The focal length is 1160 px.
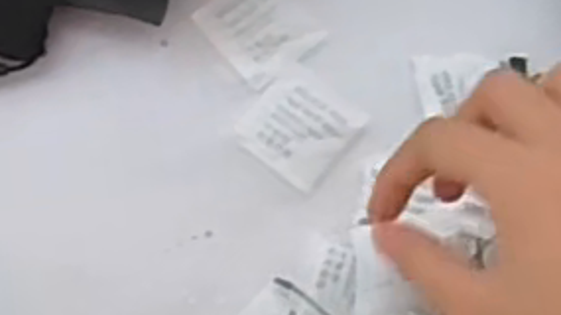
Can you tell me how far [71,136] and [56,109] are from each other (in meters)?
0.01

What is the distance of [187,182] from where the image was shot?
0.45m

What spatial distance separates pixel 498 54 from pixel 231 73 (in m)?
0.11

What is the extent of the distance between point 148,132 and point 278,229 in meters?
0.07

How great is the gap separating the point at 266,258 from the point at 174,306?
0.04m

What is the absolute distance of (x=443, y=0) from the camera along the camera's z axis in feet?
1.59

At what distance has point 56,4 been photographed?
467 millimetres

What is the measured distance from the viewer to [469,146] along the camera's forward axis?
0.37 meters

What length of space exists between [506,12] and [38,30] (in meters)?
0.19

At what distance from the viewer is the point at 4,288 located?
0.43m

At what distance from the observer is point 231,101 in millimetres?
464

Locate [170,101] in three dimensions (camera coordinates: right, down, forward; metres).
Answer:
(-0.044, -0.023, 0.462)

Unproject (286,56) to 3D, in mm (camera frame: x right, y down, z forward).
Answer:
(2, -41, 473)

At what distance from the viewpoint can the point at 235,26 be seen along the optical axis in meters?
0.47

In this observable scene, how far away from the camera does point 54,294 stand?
0.43 metres

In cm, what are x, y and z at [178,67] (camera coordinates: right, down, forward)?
(-4.1, -3.6, 46.6)

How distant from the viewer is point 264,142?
1.507ft
